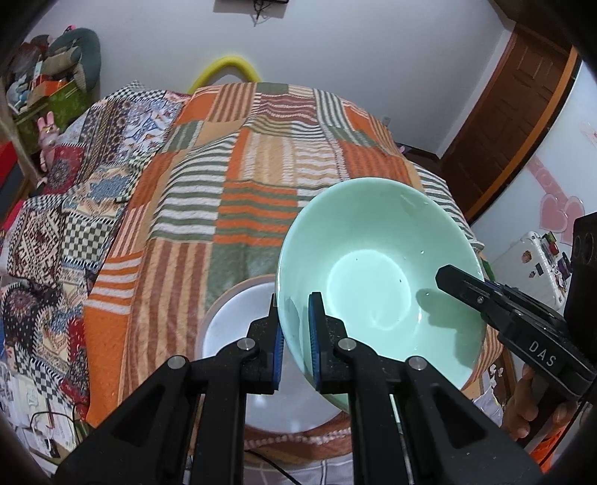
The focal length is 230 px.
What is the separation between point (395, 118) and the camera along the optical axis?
1.65m

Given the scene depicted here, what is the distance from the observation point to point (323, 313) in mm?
95

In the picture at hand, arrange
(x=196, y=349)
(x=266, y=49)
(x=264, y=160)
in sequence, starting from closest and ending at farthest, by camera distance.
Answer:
(x=196, y=349) < (x=264, y=160) < (x=266, y=49)

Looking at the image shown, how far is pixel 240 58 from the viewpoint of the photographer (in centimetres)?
104.1

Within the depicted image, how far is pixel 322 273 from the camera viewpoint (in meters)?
0.14

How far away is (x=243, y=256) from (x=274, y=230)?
0.06 m

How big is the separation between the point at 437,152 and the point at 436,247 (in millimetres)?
2537

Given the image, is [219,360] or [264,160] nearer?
[219,360]

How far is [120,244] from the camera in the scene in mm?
302

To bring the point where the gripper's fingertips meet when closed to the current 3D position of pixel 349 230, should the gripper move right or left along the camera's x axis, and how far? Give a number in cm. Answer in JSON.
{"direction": "right", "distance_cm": 3.4}

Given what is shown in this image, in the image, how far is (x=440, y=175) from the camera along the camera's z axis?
193.6cm

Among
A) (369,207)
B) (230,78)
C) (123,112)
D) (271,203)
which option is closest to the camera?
(369,207)

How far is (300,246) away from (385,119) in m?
1.98

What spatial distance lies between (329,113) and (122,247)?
652mm

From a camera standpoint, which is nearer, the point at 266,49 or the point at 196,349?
the point at 196,349

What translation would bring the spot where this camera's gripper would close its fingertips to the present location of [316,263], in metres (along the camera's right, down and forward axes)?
(0.011, -0.021, 0.009)

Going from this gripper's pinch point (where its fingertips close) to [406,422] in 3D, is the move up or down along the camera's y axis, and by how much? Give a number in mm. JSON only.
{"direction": "down", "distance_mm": 21}

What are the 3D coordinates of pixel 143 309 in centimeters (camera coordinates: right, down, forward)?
(-17.8, 7.7, 20.8)

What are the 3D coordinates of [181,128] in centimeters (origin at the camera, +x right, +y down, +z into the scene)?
(-31.8, -30.3, 50.5)

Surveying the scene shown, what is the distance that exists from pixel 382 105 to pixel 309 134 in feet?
4.79

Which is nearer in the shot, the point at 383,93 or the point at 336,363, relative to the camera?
the point at 336,363

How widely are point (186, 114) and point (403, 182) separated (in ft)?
2.04

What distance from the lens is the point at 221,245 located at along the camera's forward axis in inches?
11.15

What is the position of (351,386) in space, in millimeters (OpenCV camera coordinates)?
(16, 46, 61)

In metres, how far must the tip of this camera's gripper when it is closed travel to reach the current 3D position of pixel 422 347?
0.10

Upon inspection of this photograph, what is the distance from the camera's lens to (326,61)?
1170 mm

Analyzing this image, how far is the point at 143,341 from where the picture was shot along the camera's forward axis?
0.623 feet
